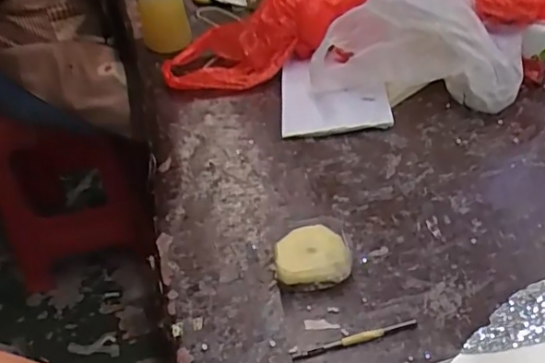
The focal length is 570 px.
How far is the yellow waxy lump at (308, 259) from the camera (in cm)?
48.9
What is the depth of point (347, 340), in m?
0.436
